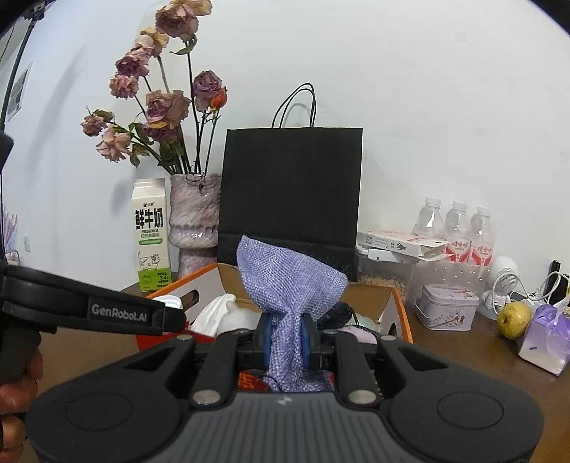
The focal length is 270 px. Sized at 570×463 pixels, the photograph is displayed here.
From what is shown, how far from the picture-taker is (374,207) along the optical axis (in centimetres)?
51.8

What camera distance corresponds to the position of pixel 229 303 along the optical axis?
330 mm

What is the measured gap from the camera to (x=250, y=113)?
53.0 centimetres

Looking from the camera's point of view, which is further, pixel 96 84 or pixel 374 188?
pixel 96 84

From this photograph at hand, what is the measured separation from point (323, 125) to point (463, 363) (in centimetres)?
50.8

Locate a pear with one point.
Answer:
(513, 318)

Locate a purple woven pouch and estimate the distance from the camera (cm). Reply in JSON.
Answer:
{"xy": [285, 278], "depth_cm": 15.9}

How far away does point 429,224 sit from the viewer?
46.6 centimetres

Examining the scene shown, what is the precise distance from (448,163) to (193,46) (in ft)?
1.703

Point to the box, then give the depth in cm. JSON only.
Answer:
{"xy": [398, 303], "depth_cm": 34.7}

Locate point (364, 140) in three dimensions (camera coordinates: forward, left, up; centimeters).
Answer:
(48.9, -16.1, 23.9)

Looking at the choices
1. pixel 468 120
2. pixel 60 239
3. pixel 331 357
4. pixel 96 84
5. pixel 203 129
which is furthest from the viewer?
pixel 60 239

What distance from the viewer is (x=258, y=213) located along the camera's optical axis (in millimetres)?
464

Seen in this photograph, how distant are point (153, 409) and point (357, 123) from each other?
565mm

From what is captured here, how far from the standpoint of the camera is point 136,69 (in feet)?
1.036

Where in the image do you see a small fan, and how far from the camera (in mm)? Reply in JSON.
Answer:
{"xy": [502, 281], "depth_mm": 405}

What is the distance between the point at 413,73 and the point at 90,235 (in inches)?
42.06

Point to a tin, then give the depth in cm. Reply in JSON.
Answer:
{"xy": [449, 306], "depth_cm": 38.8}

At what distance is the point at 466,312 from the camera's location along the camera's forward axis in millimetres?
385

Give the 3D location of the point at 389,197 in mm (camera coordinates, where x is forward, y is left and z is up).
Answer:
(505, -214, 123)

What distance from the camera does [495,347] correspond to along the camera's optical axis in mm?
325

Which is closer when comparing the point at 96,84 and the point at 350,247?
the point at 350,247
